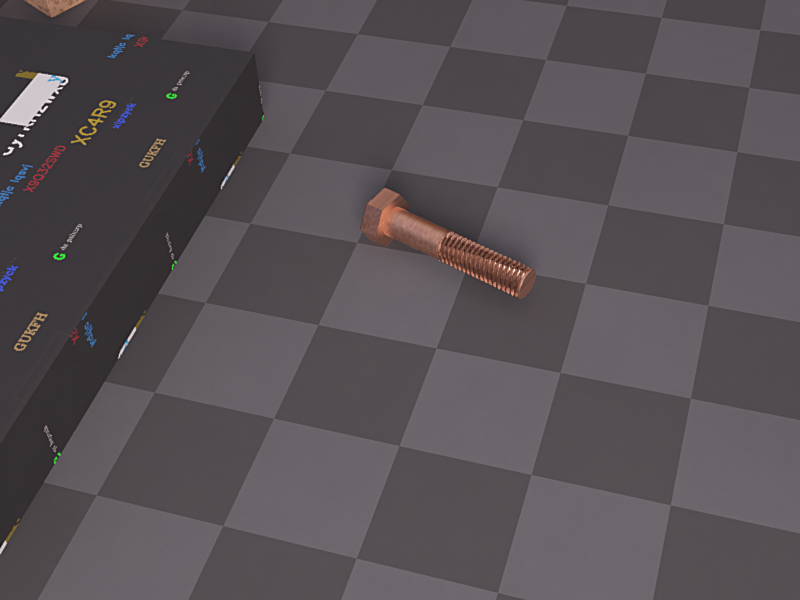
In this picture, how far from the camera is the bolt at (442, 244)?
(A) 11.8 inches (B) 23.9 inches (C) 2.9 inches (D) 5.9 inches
A
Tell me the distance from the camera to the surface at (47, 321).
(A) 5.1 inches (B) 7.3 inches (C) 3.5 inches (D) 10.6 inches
D
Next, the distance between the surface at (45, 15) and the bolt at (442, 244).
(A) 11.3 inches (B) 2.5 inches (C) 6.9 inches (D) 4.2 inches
C
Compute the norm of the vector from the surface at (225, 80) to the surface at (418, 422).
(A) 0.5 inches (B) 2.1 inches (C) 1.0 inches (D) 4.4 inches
D
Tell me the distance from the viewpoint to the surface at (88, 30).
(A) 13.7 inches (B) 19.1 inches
A
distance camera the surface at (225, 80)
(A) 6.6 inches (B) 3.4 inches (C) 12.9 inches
C
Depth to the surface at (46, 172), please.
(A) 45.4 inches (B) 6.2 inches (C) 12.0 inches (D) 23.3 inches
C
